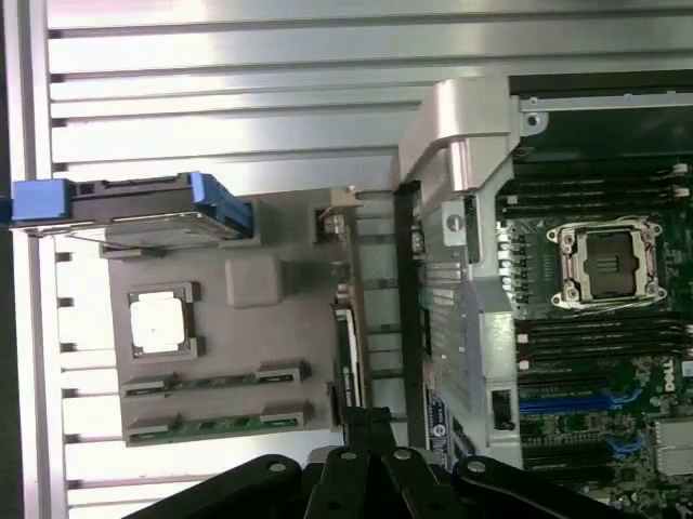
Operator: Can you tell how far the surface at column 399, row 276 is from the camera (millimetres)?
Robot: It's 368 millimetres away.
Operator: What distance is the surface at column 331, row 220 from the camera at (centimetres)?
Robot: Estimated at 30.6 centimetres.
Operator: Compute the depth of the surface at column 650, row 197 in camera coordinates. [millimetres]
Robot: Depth: 366 millimetres.
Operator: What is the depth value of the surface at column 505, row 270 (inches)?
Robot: Roughly 14.3 inches.
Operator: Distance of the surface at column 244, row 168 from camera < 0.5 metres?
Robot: Yes.
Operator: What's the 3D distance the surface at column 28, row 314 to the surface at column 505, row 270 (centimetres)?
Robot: About 41.6 centimetres, straight-line.
